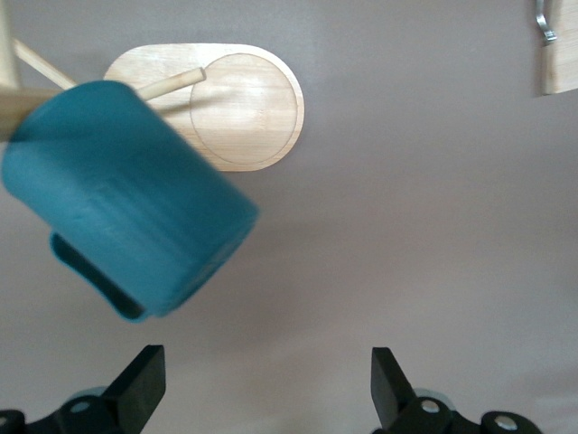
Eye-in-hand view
est. distance the spot at pixel (452, 99) to the light wooden rack at (244, 108): 0.263 meters
the spot at pixel (153, 150)-the spot at pixel (474, 297) closer to camera: the spot at pixel (153, 150)
depth of the spot at pixel (345, 106): 0.418 meters
dark teal cup in frame: 1
